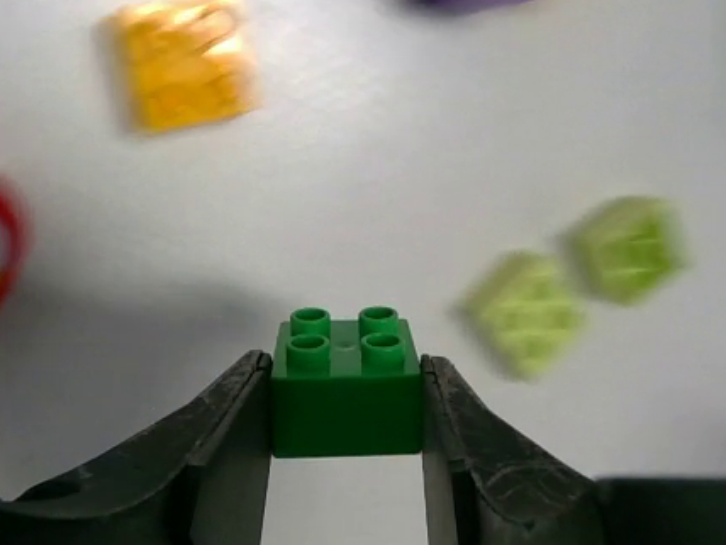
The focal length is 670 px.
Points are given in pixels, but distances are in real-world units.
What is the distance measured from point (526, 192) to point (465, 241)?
3.1 centimetres

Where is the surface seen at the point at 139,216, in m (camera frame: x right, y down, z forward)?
(-0.067, -0.017, 0.202)

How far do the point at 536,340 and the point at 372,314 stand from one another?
0.104 meters

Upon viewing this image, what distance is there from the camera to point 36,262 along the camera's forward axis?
0.637 feet

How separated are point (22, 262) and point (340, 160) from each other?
101mm

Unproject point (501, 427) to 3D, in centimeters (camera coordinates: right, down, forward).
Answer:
(2.1, 2.3, 9.9)

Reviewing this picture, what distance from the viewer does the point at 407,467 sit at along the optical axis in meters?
0.260

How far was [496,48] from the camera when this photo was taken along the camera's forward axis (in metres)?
0.232

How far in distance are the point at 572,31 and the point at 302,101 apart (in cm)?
10.5

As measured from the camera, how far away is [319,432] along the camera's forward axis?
5.49 inches

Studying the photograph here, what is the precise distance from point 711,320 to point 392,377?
0.228 meters

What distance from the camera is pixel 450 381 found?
4.90 inches

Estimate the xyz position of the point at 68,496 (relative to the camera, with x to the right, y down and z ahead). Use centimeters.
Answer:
(-3.1, 2.4, 7.0)

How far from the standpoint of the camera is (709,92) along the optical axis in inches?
10.71

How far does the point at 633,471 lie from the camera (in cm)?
30.9

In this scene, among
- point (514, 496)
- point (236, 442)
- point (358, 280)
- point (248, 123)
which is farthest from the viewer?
point (358, 280)

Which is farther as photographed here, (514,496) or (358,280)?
(358,280)

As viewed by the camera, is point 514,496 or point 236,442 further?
point 236,442

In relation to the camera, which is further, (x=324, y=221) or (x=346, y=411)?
(x=324, y=221)

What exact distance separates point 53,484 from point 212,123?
0.479 ft

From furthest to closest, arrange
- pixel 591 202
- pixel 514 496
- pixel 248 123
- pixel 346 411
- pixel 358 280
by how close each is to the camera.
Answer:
pixel 591 202
pixel 358 280
pixel 248 123
pixel 346 411
pixel 514 496

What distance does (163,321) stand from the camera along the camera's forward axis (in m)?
0.212

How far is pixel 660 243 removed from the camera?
254mm
